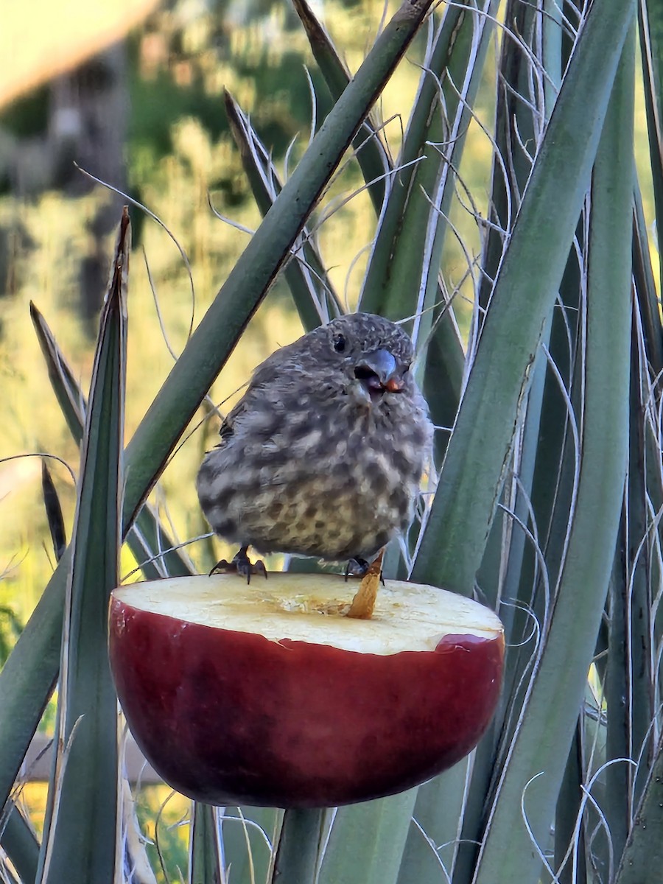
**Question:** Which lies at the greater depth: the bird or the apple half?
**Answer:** the bird

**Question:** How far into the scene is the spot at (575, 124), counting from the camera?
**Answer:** 27.7 cm

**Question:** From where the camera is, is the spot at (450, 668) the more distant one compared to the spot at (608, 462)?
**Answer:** nope

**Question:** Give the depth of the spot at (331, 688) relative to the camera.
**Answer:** 23.9 cm

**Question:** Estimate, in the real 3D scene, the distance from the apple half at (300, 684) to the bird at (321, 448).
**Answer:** 9.5 cm

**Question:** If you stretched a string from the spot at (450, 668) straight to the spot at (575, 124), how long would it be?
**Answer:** 10.8 cm

